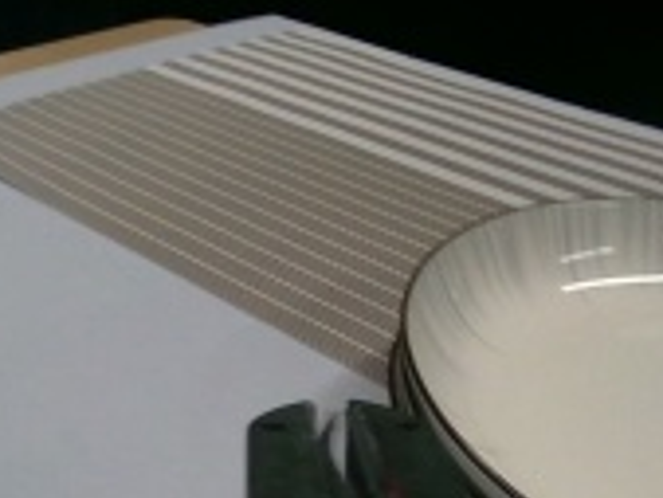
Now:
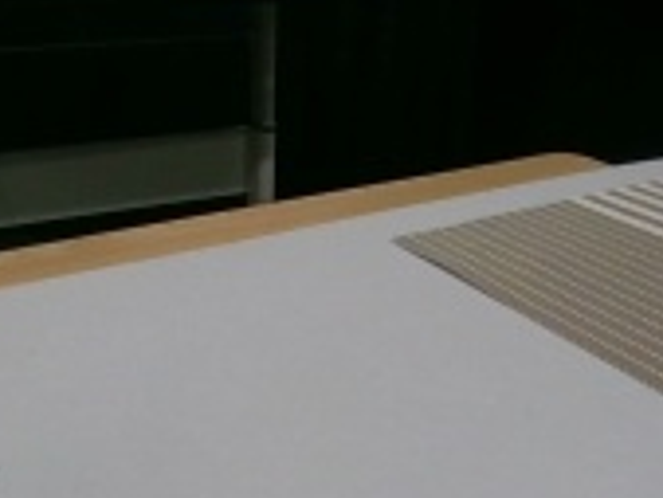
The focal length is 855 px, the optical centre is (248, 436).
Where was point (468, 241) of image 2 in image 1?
[12, 125]
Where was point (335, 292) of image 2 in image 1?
out of view
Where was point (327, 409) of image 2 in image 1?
out of view
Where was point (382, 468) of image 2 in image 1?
out of view
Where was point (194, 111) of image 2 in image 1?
out of view
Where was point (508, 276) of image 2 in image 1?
[48, 163]
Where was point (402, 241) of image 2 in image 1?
out of view
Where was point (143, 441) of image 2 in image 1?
out of view
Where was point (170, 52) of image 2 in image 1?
out of view
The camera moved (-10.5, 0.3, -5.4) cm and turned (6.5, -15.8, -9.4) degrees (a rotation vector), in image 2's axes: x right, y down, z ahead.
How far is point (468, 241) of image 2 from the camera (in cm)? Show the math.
In image 1: (12, 125)
Lens distortion: small
With the camera's turn undone = (12, 125) rotated by (-6.5, 15.8, 9.4) degrees = (299, 225)
Disparity in x = 299 − 468 = -169 px
Pixels from centre = 299 − 248 = 51 px
Depth = (focal length × move right − pixels from centre × move ahead) ÷ disparity = (855 × (-10.5) − 51 × (-5.4)) ÷ (-169) = (-8977.5 − (-275.4)) ÷ (-169) = -8702.1 ÷ (-169) = 51.5 cm
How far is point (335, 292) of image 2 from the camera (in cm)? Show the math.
In image 1: out of view, so can't triangulate
Depth by eye ≈ 45.2 cm
